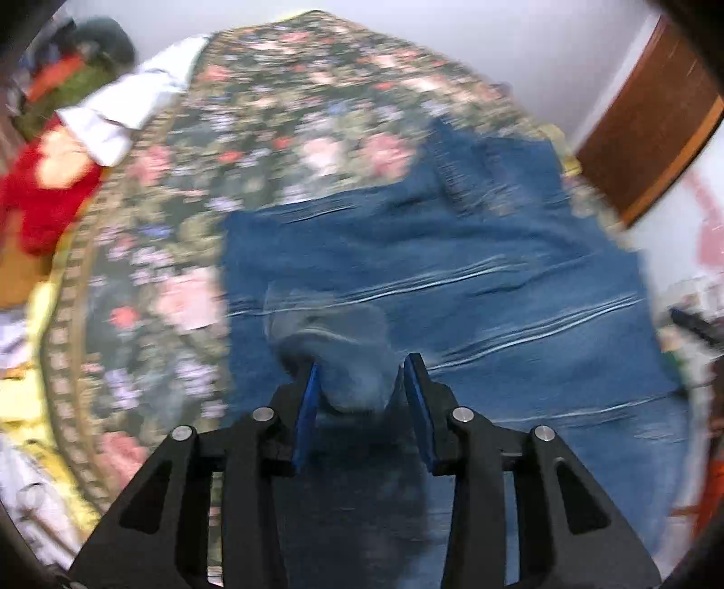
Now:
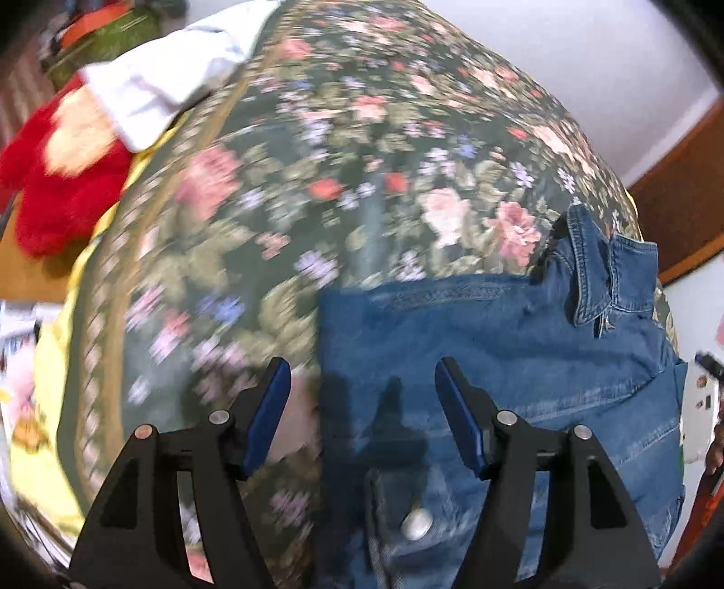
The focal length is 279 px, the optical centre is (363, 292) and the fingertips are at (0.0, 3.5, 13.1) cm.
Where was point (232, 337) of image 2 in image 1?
[163, 245]
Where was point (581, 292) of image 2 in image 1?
[447, 182]
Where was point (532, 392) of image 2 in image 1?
[416, 266]
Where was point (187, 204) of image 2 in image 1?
[138, 178]
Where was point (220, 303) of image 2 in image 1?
[157, 228]
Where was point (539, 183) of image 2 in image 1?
[404, 116]
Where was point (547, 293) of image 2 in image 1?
[407, 188]
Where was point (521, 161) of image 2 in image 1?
[387, 105]
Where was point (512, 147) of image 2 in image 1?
[376, 97]
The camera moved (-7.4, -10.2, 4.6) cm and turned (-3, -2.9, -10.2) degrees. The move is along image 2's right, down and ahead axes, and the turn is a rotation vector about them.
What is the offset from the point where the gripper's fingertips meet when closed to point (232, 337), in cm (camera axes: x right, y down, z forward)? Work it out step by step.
In image 1: (163, 245)
Lens distortion: too large to triangulate
Estimated depth ≈ 14.5 cm
Right of the camera ≈ -7.4 cm
Down from the camera ≈ 2.6 cm
From the fingertips = (right, down, depth) − fingertips = (-7.4, 2.6, 14.5) − (0.0, 3.5, 13.1) = (-7.4, -0.9, 1.4) cm
Between the fingers? no
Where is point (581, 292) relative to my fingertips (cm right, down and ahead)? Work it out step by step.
In image 1: (447, 182)
Lens distortion: too large to triangulate
Estimated depth ≈ 18.6 cm
Right of the camera ≈ 18.9 cm
Down from the camera ≈ 0.1 cm
From the fingertips = (right, down, depth) − fingertips = (18.9, 0.1, 18.6) − (0.0, 3.5, 13.1) = (18.9, -3.4, 5.5) cm
Between the fingers? no
